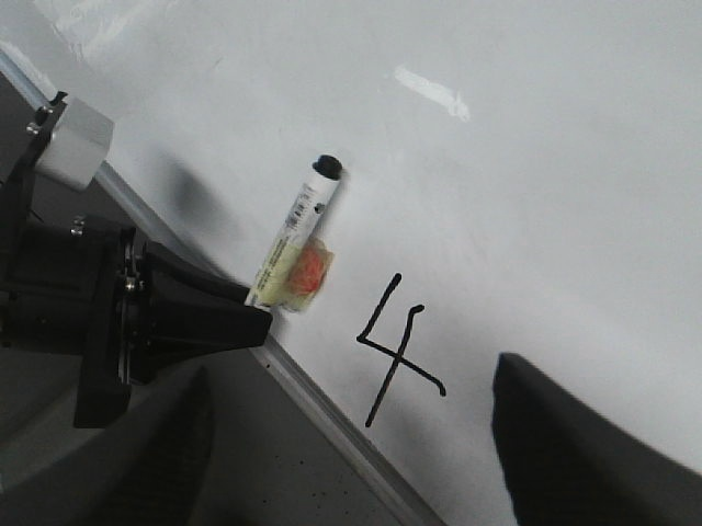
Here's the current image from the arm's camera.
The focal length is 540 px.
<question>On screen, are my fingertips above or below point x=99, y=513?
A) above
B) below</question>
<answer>A</answer>
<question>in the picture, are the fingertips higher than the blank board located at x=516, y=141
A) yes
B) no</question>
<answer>B</answer>
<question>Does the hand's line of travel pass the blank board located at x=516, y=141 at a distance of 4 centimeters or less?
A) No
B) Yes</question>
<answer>A</answer>
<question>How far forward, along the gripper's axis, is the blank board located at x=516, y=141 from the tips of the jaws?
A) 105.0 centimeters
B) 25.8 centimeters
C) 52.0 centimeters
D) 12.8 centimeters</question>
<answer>D</answer>
